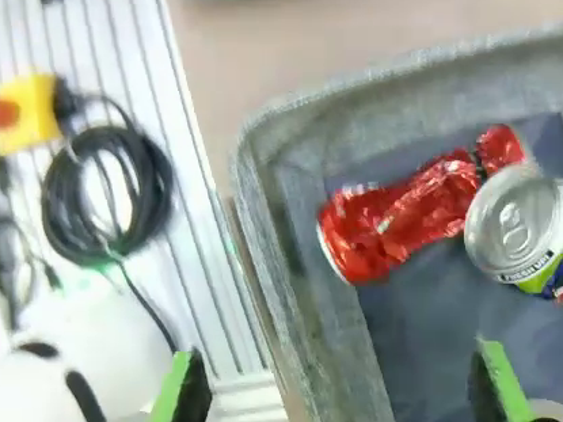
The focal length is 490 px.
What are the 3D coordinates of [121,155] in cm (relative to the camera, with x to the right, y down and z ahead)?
(-16.6, -5.8, 49.0)

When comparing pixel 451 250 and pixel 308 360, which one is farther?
pixel 451 250

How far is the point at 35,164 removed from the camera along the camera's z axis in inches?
20.52

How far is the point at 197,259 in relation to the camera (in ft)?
1.639

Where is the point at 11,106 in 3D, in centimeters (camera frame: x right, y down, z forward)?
(-28.7, -11.1, 46.0)

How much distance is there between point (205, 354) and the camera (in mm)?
512

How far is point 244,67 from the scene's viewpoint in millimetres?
322

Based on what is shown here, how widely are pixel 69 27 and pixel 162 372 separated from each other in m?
0.396

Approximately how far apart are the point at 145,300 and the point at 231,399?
0.146 metres

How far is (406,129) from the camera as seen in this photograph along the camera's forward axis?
0.294 m

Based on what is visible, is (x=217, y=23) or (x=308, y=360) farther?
(x=217, y=23)

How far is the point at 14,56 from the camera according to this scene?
1.734 feet

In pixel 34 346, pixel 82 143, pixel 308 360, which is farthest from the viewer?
pixel 82 143

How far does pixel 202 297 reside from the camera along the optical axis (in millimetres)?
504

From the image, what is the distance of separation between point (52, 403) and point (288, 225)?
243mm

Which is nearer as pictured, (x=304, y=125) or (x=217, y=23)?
(x=304, y=125)

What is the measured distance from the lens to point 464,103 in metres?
0.281

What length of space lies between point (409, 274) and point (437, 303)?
2.7cm

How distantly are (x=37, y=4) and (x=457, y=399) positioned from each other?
604 millimetres

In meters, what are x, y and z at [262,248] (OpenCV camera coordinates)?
(-0.010, 0.019, 0.251)

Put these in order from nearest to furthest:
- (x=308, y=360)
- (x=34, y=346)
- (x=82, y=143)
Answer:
(x=308, y=360) < (x=34, y=346) < (x=82, y=143)

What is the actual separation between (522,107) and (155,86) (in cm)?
35.8

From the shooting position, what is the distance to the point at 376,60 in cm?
30.2
